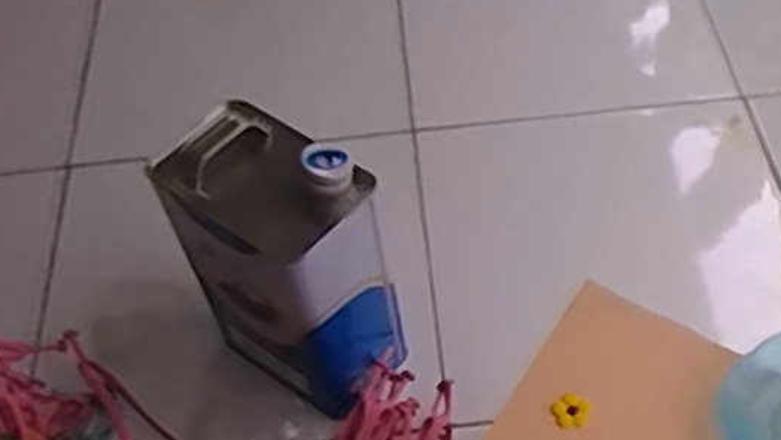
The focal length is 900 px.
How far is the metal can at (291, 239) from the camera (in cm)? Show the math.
Endpoints: (208, 114), (349, 410)
True size ≈ 28.3 cm
Apparent size = √((349 - 208)² + (410 - 114)²) = 328 px
Distance = focal length · true size / apparent size = 900 · 28.3 / 328 = 77.7 cm
